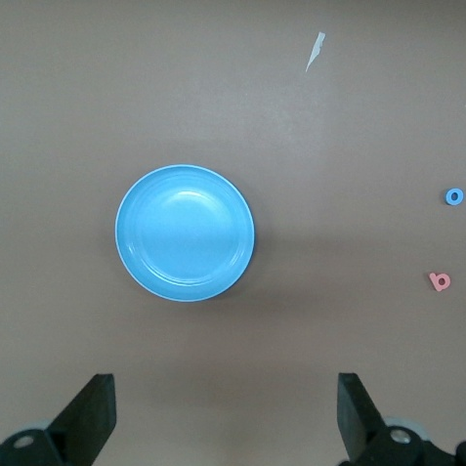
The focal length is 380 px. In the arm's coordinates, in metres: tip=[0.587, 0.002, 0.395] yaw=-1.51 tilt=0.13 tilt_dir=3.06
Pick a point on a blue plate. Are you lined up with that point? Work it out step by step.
Blue plate: pixel (185, 232)
Where the gripper would land: (248, 226)
Error right in the picture ≈ -0.092 m
Error up in the picture ≈ -0.008 m
Picture right, in the arm's axes = (cos(yaw), sin(yaw)) = (cos(-1.51), sin(-1.51)) = (0.061, -0.998)
Picture up, in the arm's axes = (-sin(yaw), cos(yaw)) = (0.998, 0.061)
Move = error right × picture right + error up × picture up = -0.092 × (0.061, -0.998) + (-0.008) × (0.998, 0.061) = (-0.014, 0.091) m
Goal = tip + move = (0.587, 0.002) + (-0.014, 0.091) = (0.573, 0.093) m
Distance to move = √((-0.014)² + 0.091²) = 0.092 m
Lined up (within 0.02 m)? 0.092 ≥ 0.02, so no
